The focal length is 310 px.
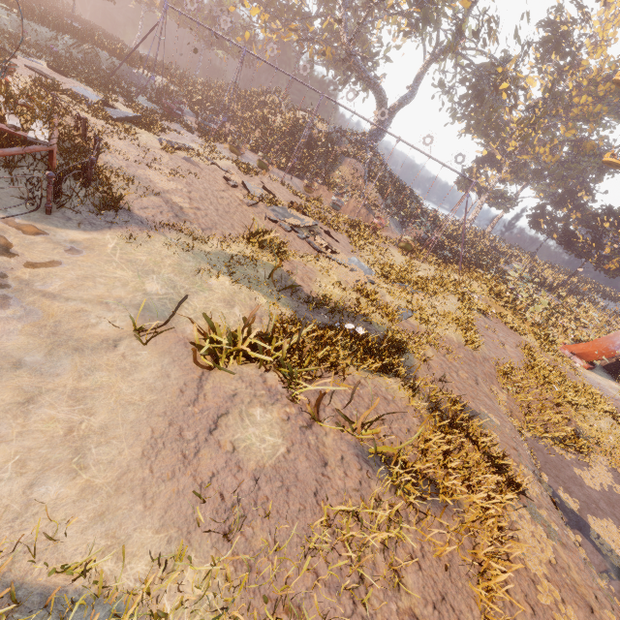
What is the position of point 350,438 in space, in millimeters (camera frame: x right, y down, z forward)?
(726, 2319, 5602)

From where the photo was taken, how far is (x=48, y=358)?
14.3 ft

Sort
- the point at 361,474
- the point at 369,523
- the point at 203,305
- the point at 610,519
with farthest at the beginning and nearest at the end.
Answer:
the point at 610,519, the point at 203,305, the point at 361,474, the point at 369,523

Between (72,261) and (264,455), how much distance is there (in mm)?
5315

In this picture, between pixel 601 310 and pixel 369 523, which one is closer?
pixel 369 523

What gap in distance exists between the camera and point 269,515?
155 inches

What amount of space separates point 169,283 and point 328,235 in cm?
1129

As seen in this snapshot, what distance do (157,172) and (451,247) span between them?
102ft

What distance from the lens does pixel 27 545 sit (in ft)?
9.04

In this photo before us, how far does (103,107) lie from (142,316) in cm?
1580

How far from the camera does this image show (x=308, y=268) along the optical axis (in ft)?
36.6

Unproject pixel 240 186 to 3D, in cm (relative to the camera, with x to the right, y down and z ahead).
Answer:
(-370, -659, 1655)

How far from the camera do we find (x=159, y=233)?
26.4 feet

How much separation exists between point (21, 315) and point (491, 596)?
7.89 meters

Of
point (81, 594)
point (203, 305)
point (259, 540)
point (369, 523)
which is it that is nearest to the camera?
point (81, 594)

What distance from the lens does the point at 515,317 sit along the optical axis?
2008cm

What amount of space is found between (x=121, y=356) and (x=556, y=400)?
13.9 metres

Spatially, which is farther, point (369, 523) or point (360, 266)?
point (360, 266)

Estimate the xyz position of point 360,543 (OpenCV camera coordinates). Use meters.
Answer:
(0.67, 3.08, 4.09)

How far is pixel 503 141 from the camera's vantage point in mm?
44219

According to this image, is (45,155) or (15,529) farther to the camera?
(45,155)

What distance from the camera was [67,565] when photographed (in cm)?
269

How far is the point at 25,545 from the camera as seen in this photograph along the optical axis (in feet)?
9.36
